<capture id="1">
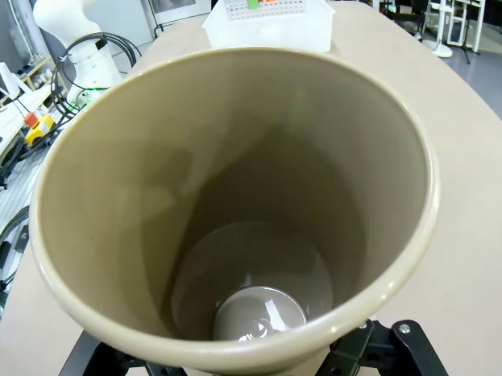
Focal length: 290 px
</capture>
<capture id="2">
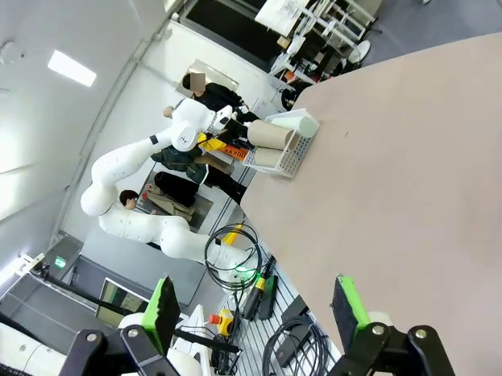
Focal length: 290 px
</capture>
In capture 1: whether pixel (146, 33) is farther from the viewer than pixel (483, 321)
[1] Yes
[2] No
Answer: 1
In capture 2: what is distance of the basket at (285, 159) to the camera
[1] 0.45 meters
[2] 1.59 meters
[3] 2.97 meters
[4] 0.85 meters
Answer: 4
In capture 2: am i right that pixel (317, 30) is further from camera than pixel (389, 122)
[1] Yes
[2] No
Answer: 1
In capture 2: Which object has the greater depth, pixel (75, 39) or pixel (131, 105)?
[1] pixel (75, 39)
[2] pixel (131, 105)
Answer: 2
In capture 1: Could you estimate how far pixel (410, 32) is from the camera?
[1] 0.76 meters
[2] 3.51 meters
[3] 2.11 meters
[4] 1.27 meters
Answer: 3
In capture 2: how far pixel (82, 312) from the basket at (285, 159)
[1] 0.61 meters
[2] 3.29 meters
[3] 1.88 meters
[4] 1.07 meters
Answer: 2
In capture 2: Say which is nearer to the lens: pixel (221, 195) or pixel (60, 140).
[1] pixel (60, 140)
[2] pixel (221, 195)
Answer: 1
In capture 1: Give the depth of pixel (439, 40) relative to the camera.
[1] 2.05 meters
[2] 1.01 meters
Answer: 1
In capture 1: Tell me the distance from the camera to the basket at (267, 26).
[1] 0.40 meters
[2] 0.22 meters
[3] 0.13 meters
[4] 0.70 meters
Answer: 1
